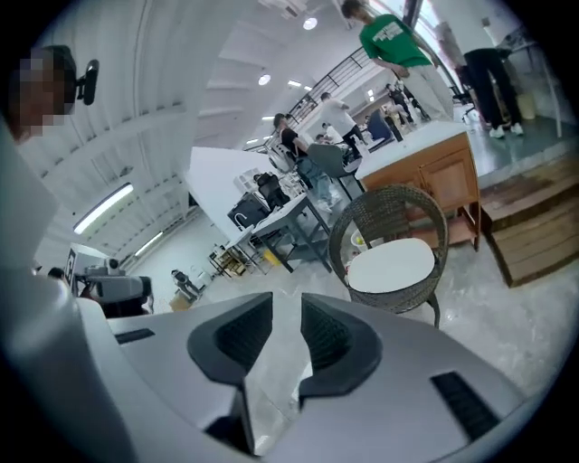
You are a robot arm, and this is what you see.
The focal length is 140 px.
| farthest of the surface at (300, 254) and the surface at (185, 194) | the surface at (185, 194) |
| Euclidean distance the surface at (367, 275) to the surface at (375, 272) | 0.04 m |
| the surface at (342, 220) depth (from camera) | 0.74 m |
| the surface at (375, 272) camera range | 0.56 m |
| more distant: the surface at (367, 275) or the surface at (243, 189) | the surface at (243, 189) |
